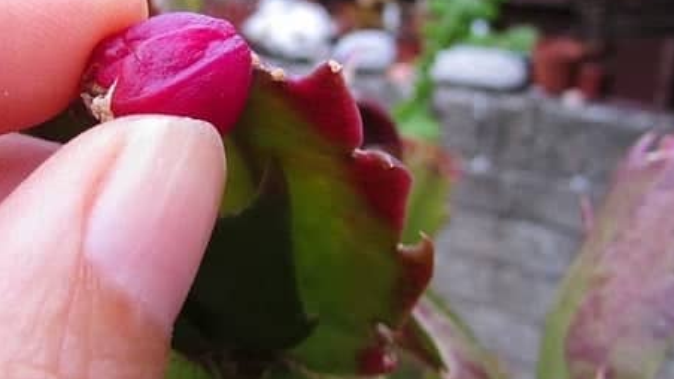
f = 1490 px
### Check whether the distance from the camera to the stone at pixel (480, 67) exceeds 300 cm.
No

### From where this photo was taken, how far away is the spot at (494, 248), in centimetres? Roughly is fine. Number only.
170

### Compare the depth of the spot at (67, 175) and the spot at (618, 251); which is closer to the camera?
spot at (67, 175)

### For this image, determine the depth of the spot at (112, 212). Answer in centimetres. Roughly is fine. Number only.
59

